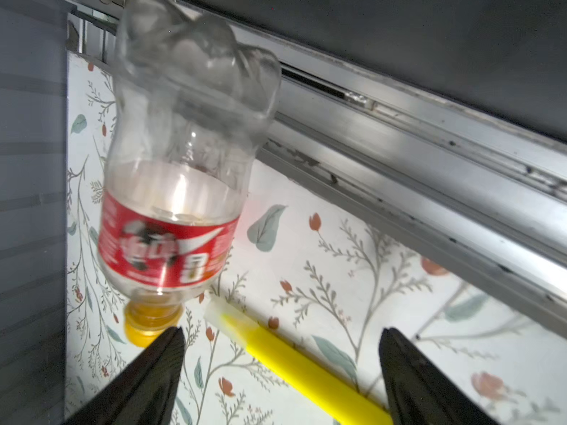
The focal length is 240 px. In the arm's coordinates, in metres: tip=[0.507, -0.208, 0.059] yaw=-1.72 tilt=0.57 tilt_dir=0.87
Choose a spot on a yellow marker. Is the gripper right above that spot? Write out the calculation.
Yellow marker: at (351, 409)
Spot straight below the gripper: (318, 289)
Gap right in the picture: about 0.022 m
Gap up in the picture: about -0.052 m
Picture right, in the arm's axes = (cos(yaw), sin(yaw)) = (cos(-1.72), sin(-1.72)) = (-0.149, -0.989)
Picture up, in the arm's axes = (-sin(yaw), cos(yaw)) = (0.989, -0.149)
Move = gap right * picture right + gap up * picture up = 0.022 * (-0.149, -0.989) + (-0.052) * (0.989, -0.149) = (-0.055, -0.014) m
Target = tip + move = (0.507, -0.208) + (-0.055, -0.014) = (0.452, -0.222) m
Distance to move = sqrt((-0.055)^2 + (-0.014)^2) = 0.057 m
Lined up (within 0.02 m)? 0.057 >= 0.02, so no
